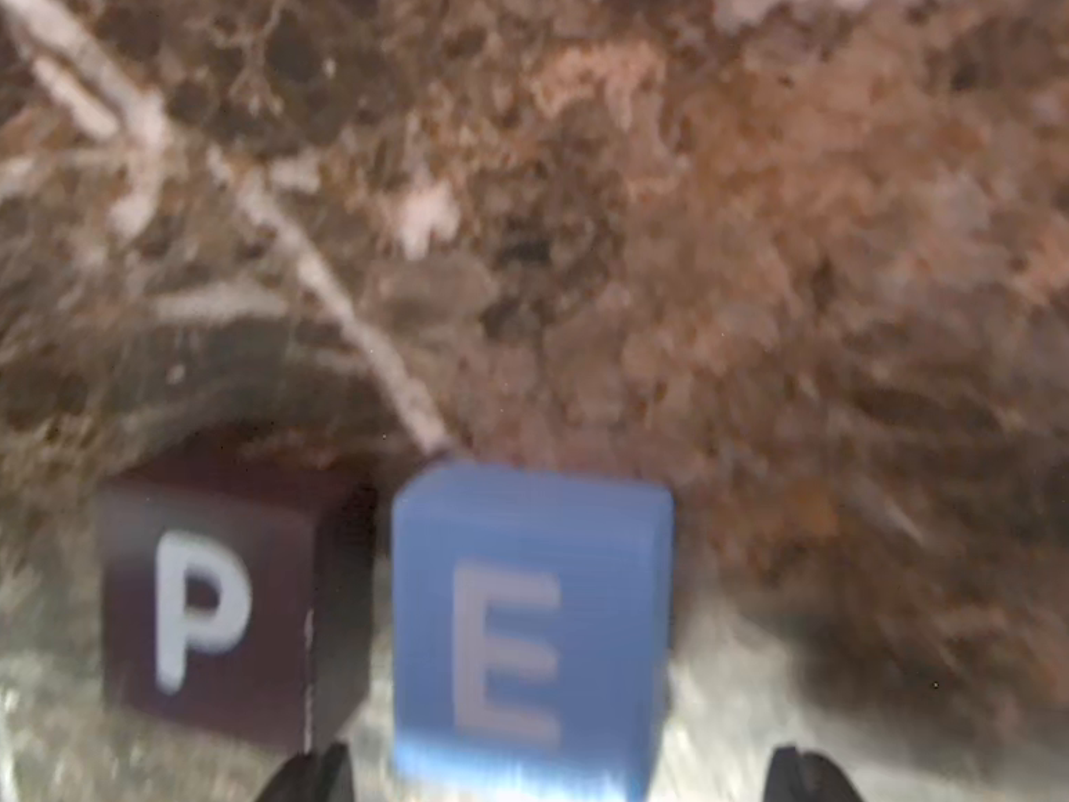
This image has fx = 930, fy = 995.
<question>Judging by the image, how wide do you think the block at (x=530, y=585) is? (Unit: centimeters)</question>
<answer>3 centimeters.</answer>
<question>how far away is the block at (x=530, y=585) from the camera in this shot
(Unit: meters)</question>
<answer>0.10 meters.</answer>
